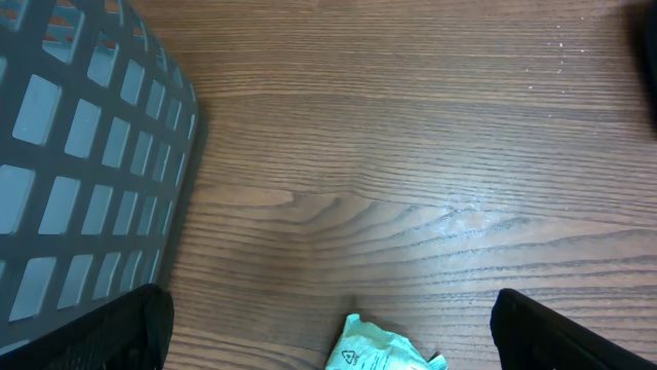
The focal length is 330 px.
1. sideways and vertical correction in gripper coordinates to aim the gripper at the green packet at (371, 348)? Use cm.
right: 2.9, down: 12.9
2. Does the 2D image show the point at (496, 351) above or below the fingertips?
below
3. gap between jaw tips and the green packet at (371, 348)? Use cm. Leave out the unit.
15.8
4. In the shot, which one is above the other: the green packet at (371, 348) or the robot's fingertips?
the robot's fingertips
